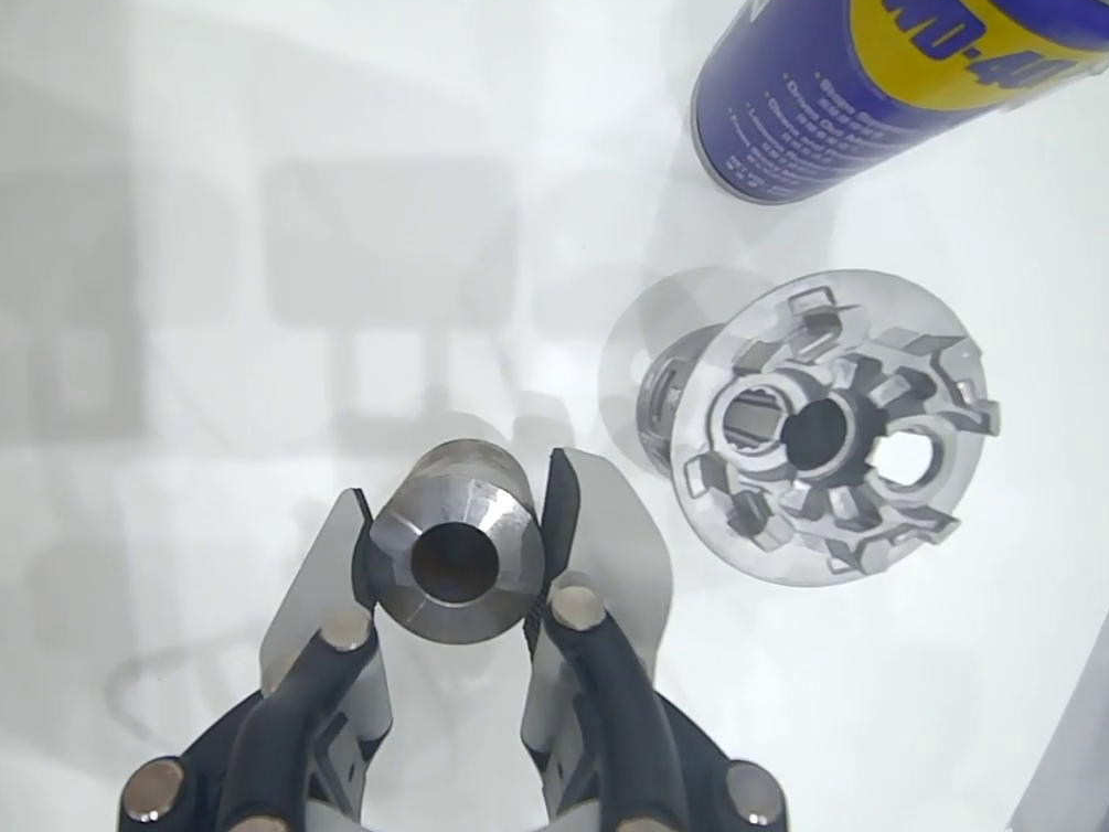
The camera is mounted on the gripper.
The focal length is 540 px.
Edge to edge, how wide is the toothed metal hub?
56 mm.
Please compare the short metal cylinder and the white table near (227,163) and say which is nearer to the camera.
The short metal cylinder.
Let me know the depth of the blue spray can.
67 mm.
